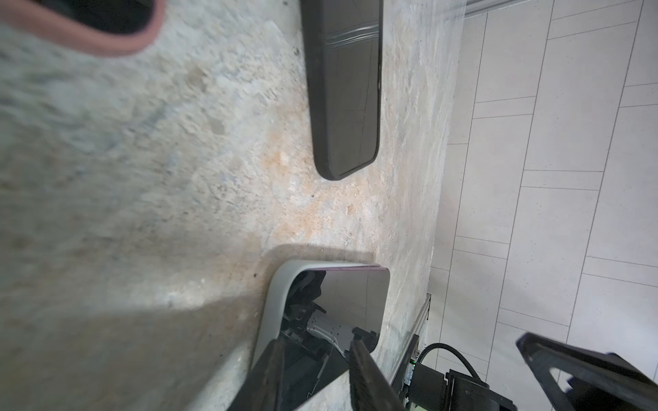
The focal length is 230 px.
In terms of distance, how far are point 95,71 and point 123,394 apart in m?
0.08

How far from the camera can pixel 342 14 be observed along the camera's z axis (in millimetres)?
111

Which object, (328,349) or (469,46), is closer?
(328,349)

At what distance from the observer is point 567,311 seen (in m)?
0.54

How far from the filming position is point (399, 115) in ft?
0.78

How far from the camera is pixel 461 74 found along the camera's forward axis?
0.62 metres

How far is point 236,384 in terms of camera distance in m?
0.10

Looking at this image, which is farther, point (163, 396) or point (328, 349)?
point (328, 349)

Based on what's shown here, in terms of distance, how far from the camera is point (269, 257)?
0.11 meters

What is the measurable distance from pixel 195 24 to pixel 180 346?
9.4 cm

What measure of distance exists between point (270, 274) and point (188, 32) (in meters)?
0.09

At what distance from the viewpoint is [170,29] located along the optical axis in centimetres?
6.3

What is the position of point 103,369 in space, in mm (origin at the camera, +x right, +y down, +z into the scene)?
(-56, 37, 60)

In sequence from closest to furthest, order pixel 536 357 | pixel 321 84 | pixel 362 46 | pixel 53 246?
pixel 53 246, pixel 321 84, pixel 362 46, pixel 536 357

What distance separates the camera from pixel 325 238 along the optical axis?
14.5 cm

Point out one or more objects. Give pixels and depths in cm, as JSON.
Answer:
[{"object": "grey phone case", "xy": [276, 305], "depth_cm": 10.1}]

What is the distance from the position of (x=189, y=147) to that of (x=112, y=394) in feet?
0.22

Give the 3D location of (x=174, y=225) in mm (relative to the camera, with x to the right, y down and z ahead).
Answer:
(-44, 2, 70)
